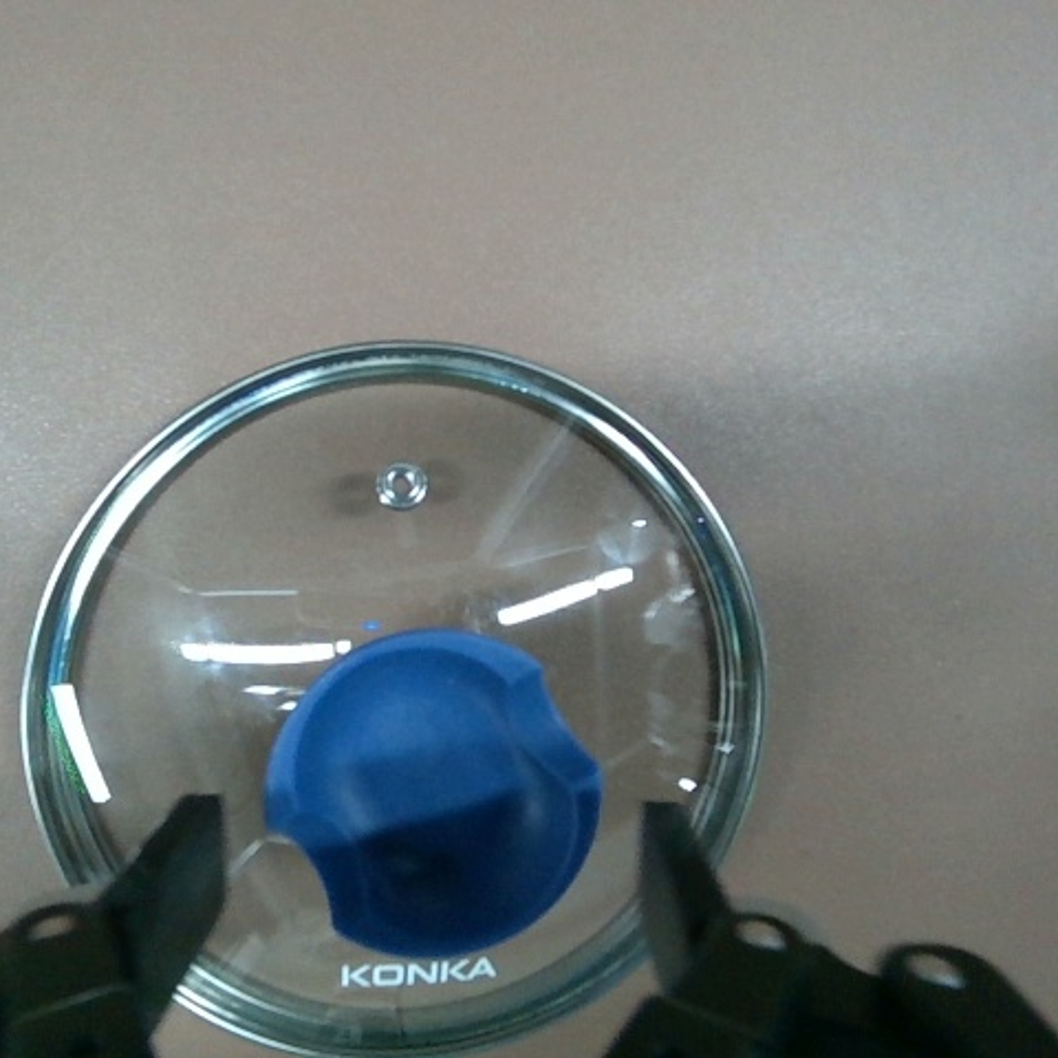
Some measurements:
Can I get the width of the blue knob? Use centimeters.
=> about 5.2 centimetres
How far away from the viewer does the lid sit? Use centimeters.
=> about 20.4 centimetres
